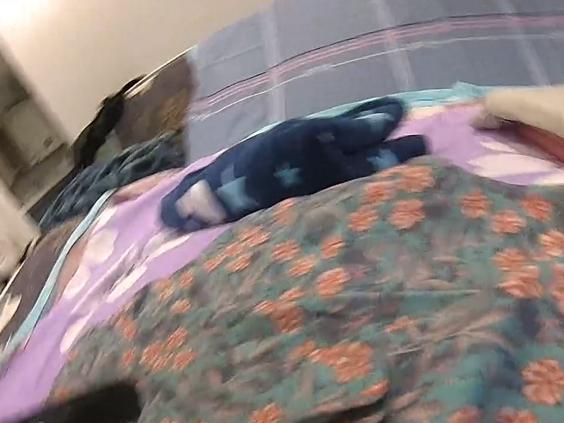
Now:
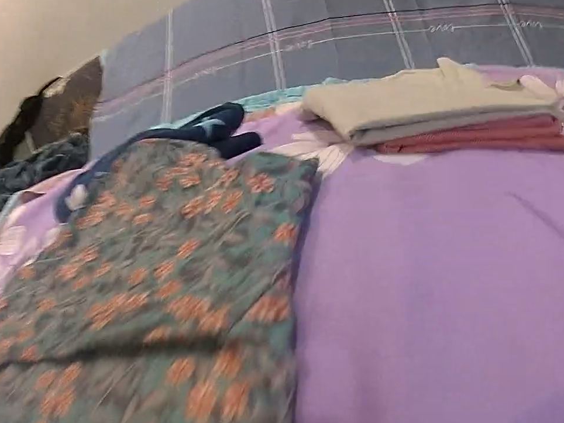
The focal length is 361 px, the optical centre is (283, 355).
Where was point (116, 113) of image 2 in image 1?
[216, 111]
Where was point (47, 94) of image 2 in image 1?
[129, 94]
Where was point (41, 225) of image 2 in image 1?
[141, 230]
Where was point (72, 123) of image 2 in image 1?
[160, 123]
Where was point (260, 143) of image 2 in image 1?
[426, 150]
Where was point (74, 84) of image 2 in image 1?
[158, 83]
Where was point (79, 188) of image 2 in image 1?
[198, 187]
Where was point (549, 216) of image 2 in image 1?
out of view
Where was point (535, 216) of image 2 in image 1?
out of view
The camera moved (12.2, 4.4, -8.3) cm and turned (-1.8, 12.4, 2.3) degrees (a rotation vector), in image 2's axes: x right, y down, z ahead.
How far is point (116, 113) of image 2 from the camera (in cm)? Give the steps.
In image 1: (216, 111)
Lens distortion: too large to triangulate
Depth ≈ 79.8 cm
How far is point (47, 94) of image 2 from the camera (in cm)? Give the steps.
In image 1: (129, 94)
Lens distortion: too large to triangulate
Depth ≈ 88.2 cm
